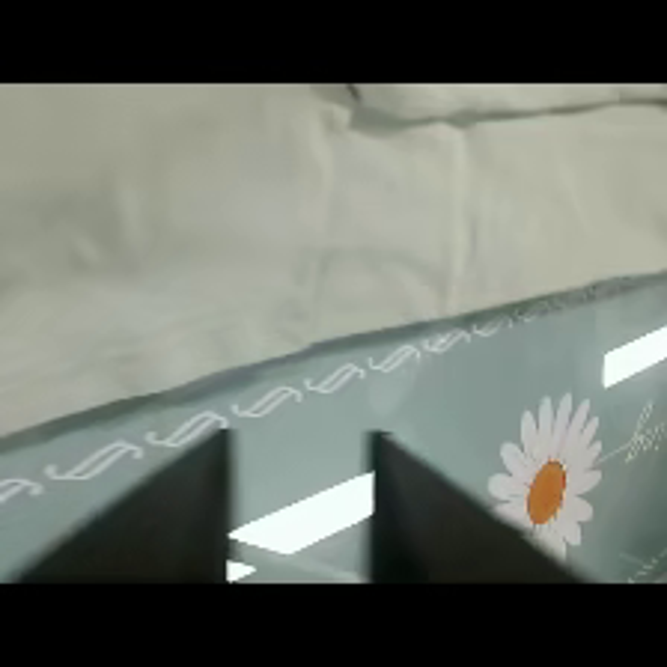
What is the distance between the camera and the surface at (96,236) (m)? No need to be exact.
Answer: Maybe 0.22 m.
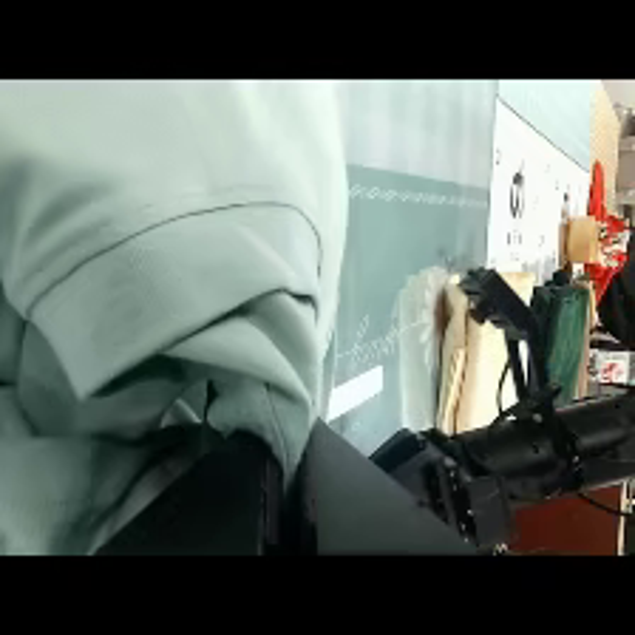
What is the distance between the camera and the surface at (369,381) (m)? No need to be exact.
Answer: Maybe 0.53 m.
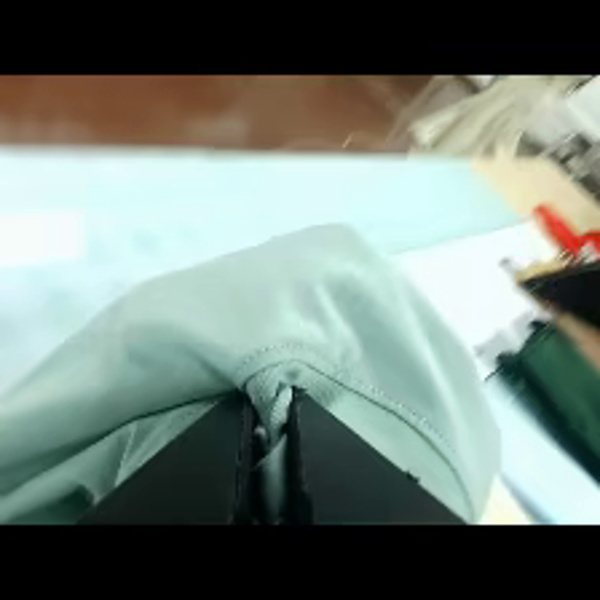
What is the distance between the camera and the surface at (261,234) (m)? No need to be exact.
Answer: Maybe 0.86 m.
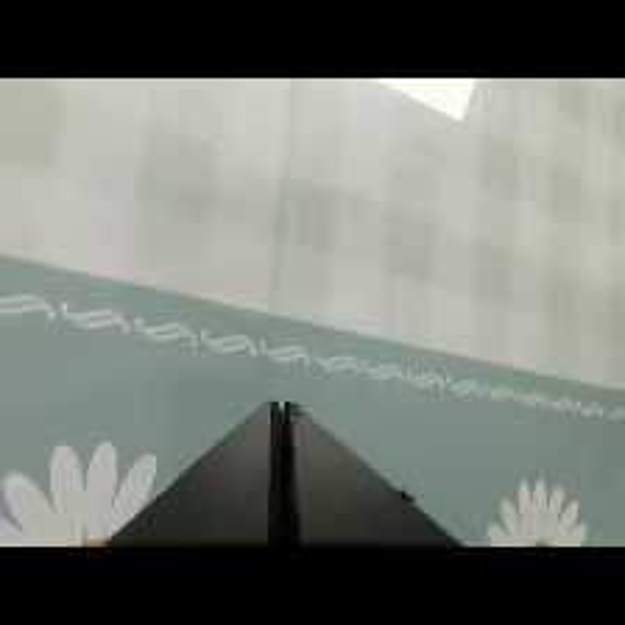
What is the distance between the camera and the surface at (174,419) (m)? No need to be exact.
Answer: Maybe 0.32 m.
